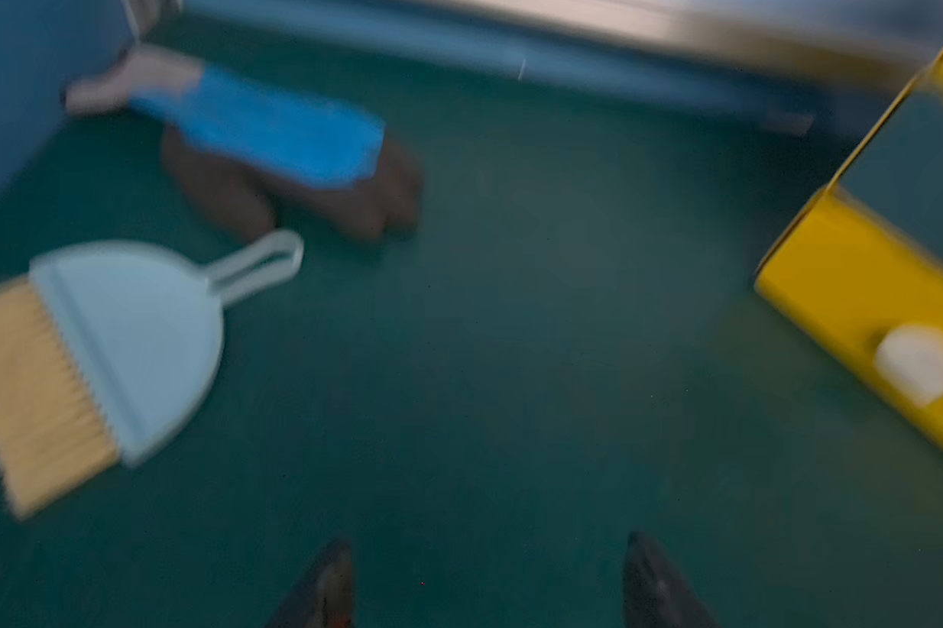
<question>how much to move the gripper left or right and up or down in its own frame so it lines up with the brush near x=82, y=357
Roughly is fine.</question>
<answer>188 millimetres left, 63 millimetres down.</answer>
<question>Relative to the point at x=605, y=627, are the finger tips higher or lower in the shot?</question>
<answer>Higher.</answer>
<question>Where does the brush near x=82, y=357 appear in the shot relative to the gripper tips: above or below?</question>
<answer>Above.</answer>
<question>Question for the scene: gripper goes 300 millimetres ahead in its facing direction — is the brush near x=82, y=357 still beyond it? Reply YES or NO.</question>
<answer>NO.</answer>
